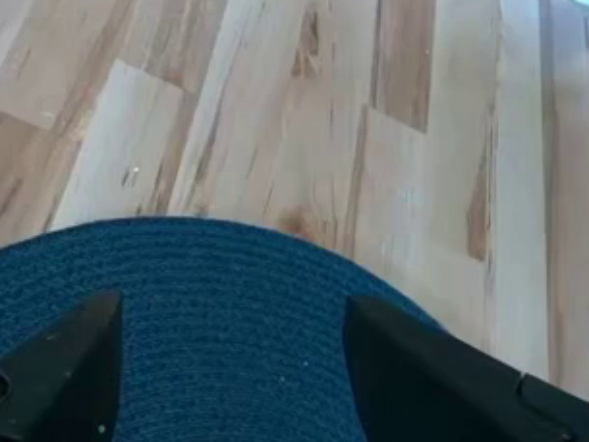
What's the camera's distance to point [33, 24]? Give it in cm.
Looks like 26.4 cm.
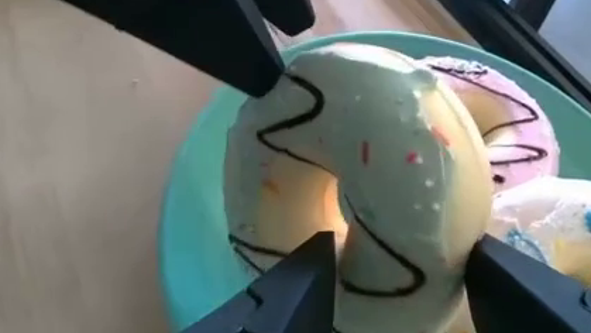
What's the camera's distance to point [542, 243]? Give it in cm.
Looks like 12.9 cm.
